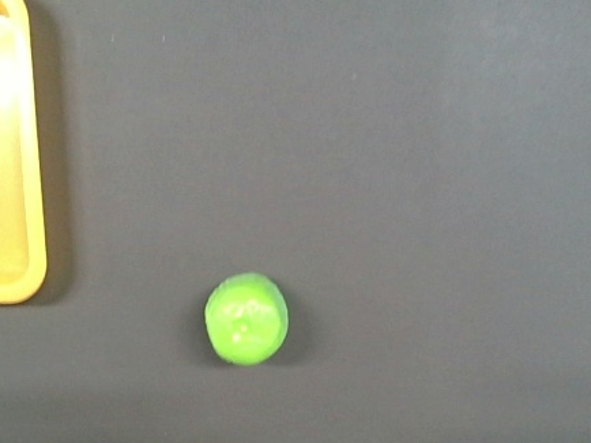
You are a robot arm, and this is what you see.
estimated width of the apple - 6.8 centimetres
depth reading for the apple - 42.2 centimetres
